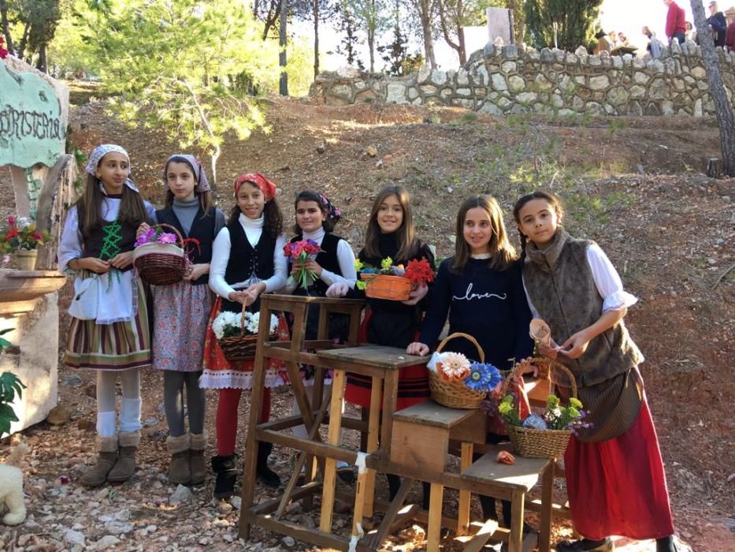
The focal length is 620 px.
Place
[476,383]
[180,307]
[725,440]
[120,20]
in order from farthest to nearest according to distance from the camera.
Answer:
[120,20] > [725,440] > [180,307] > [476,383]

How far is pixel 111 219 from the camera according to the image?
11.4 feet

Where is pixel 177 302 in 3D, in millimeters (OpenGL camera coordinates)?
(-1041, -145, -3416)

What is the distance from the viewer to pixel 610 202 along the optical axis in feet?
21.1

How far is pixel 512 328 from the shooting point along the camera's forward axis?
9.58 ft

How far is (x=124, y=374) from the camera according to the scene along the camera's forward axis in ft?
11.5

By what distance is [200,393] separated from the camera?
3.54 m

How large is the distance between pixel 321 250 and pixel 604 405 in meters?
1.60

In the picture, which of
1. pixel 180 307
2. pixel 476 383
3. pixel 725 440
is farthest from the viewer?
pixel 725 440

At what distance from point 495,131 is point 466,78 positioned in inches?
126

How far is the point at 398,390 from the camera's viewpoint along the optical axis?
3164 millimetres

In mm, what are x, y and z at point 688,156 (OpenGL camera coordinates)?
(4469, 1659, -8664)

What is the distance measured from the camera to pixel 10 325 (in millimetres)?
3996

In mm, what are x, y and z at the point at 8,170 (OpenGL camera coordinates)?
(-4675, 1369, -8109)

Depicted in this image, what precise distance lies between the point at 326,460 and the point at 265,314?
2.48ft

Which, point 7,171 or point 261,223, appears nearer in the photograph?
point 261,223

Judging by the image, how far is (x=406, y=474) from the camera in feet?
8.30

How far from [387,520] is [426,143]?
6135mm

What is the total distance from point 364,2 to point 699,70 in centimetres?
1014

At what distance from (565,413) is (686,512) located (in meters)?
1.71

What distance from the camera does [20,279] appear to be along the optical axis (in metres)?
3.44

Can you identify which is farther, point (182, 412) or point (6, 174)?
point (6, 174)

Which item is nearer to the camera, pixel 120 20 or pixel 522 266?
pixel 522 266
